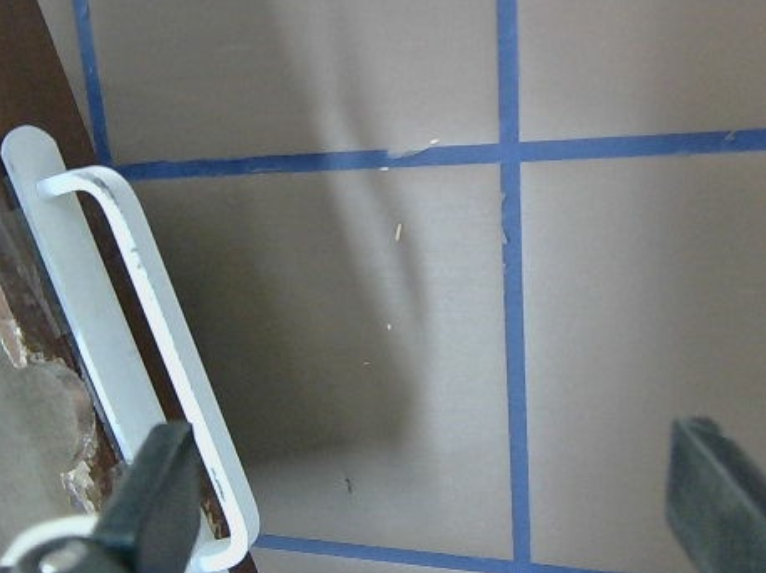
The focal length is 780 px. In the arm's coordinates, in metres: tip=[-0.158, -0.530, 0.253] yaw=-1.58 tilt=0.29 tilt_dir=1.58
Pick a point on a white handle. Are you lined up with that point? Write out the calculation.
White handle: at (44, 184)
Going straight down, the gripper lands at: (549, 222)
Offset right in the image ≈ -0.164 m
Offset up in the image ≈ 0.036 m
Image right, in the arm's axes = (cos(yaw), sin(yaw)) = (cos(-1.58), sin(-1.58)) = (-0.009, -1.000)
Image up, in the arm's axes = (-sin(yaw), cos(yaw)) = (1.000, -0.009)
Move = offset right · image right + offset up · image up = -0.164 · (-0.009, -1.000) + 0.036 · (1.000, -0.009) = (0.037, 0.164) m
Target = tip + move = (-0.158, -0.530) + (0.037, 0.164) = (-0.121, -0.366) m
Length of the move = √(0.037² + 0.164²) = 0.168 m
Lined up (within 0.02 m)? 0.168 ≥ 0.02, so no
